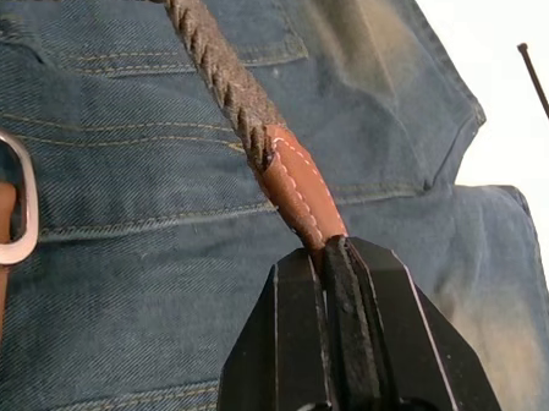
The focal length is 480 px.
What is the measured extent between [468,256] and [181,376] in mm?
240

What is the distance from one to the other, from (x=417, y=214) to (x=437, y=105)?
152 millimetres

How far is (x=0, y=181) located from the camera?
0.476ft

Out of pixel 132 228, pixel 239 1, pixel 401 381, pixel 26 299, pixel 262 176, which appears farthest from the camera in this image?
pixel 239 1

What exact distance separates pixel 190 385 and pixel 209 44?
0.429ft

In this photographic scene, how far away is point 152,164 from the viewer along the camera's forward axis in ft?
0.670

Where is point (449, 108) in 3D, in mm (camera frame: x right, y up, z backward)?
(155, 86, -426)

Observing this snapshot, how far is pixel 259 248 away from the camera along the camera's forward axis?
22.4cm

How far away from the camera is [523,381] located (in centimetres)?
35.9

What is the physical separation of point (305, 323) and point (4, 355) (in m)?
0.117

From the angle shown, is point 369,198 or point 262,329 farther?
point 369,198

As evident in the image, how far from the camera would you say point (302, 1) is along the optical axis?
32.6 centimetres

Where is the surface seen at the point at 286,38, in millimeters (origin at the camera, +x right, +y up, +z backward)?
(8, 102, -302)

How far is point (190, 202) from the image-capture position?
8.17 inches

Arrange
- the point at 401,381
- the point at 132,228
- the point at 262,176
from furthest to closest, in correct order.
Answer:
1. the point at 132,228
2. the point at 262,176
3. the point at 401,381

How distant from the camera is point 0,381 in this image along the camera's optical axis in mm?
142

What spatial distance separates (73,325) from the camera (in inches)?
6.43

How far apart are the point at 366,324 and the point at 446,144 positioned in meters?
0.359

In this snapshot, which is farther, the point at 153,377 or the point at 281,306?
the point at 153,377

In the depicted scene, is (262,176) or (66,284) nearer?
(262,176)

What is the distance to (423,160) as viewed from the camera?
0.356 meters

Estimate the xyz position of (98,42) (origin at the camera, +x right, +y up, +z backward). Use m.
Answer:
(-0.076, 0.071, -0.217)

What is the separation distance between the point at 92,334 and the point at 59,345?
0.039 feet
